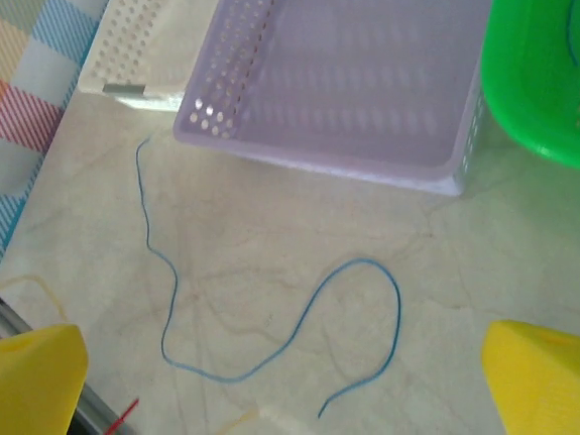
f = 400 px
How far left or right, up or down, and forward or back must the fingertips move to reach the lilac basket located at (337, 64) (centimetres)? Roughly is fine.
=> 6 right, then 2 up, then 34 forward
How far are you from the green basket located at (544, 91)? Measure from the fingertips. Measure in centimetres. Roughly is fine. Digits only.
=> 26
